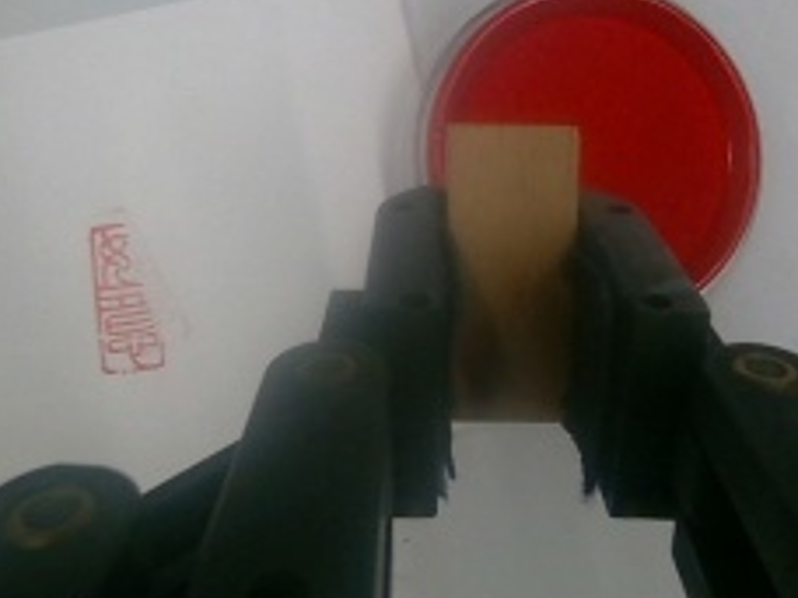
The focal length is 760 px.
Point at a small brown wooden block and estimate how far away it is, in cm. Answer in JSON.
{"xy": [509, 162], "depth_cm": 9.0}
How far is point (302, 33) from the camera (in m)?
0.171
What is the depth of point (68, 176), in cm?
16.3
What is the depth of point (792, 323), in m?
0.188
